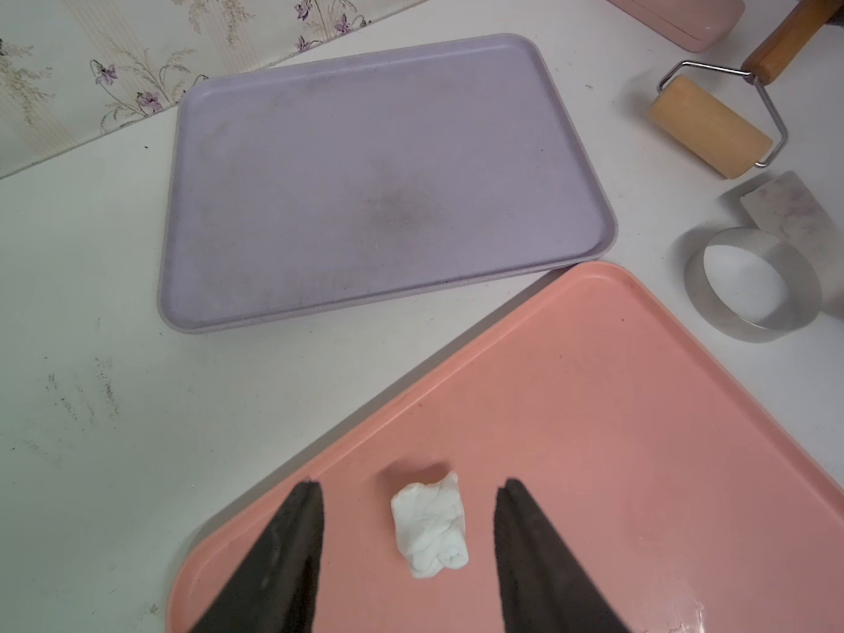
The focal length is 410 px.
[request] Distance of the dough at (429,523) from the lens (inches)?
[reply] Measured from the camera, the dough at (429,523) is 9.4 in away.
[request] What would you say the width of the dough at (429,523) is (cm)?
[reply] To fit around the dough at (429,523), the fingers should spread 4.2 cm.
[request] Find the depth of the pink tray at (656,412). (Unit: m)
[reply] The pink tray at (656,412) is at a depth of 0.289 m.
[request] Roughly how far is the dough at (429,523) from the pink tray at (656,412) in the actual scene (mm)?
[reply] distance from the dough at (429,523) to the pink tray at (656,412) is roughly 175 mm
